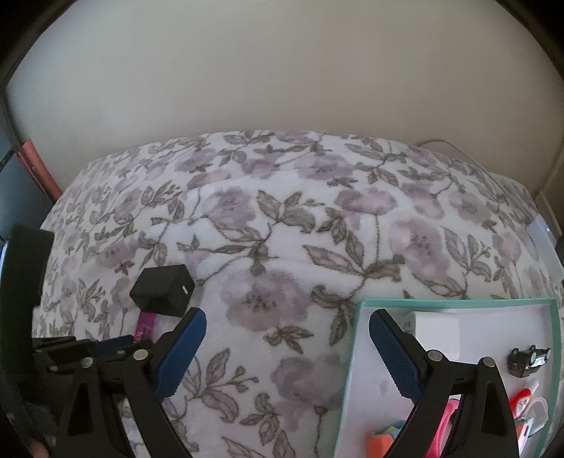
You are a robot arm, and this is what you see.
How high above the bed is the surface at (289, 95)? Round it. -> 5 cm
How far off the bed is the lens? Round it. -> 17 cm
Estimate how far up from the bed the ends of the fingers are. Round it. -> 4 cm
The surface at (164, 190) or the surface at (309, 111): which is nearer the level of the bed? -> the surface at (164, 190)
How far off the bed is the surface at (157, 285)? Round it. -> 3 cm
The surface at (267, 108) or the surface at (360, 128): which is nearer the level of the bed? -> the surface at (360, 128)
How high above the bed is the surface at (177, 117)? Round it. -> 4 cm
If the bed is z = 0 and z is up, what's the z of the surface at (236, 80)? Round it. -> 9 cm
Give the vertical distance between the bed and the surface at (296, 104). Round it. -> 4 cm
